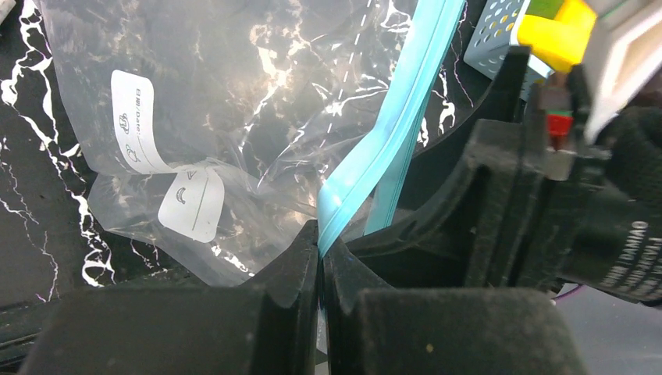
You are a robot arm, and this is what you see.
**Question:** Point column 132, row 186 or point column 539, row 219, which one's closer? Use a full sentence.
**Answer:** Checking point column 539, row 219 against point column 132, row 186, the one with less depth is point column 539, row 219.

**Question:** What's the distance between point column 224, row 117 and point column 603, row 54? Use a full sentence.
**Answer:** A straight line from point column 224, row 117 to point column 603, row 54 would be 28.8 cm long.

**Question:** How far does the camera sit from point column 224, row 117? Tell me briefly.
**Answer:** The depth at point column 224, row 117 is 32.5 cm.

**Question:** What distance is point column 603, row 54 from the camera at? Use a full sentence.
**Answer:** Relative to the camera, point column 603, row 54 sits at a depth of 10.9 cm.

